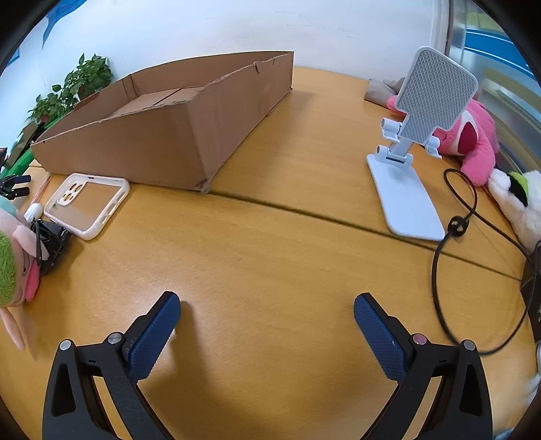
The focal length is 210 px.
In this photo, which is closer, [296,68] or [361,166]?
[361,166]

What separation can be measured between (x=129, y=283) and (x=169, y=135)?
10.2 centimetres

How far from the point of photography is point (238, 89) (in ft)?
0.509

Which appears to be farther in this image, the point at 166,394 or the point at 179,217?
the point at 179,217

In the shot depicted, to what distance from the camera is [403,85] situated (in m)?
0.101

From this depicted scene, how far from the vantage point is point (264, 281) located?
0.390ft

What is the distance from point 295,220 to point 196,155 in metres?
0.085

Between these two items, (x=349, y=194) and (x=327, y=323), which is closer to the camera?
(x=327, y=323)

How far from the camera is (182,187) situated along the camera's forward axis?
0.159 meters

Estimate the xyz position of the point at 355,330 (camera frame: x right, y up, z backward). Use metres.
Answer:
(0.050, -0.054, -0.101)

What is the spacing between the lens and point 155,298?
11.0 cm

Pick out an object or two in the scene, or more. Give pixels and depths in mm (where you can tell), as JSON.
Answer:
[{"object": "clear phone case", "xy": [86, 203]}, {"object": "white phone stand", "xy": [409, 189], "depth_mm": 160}, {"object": "torn cardboard box", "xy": [162, 146], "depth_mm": 121}, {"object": "pink plush", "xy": [473, 142]}, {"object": "black cable", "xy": [459, 227]}, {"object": "wooden table", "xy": [270, 257], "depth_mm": 128}]

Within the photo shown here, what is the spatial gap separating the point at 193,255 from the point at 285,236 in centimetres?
6.2

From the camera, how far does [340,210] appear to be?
0.151 meters

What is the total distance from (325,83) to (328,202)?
47.3 centimetres

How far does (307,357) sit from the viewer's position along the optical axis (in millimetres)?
93

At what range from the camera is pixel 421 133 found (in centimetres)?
13.0

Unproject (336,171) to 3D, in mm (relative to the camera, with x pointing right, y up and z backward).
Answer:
(65, 59, -182)
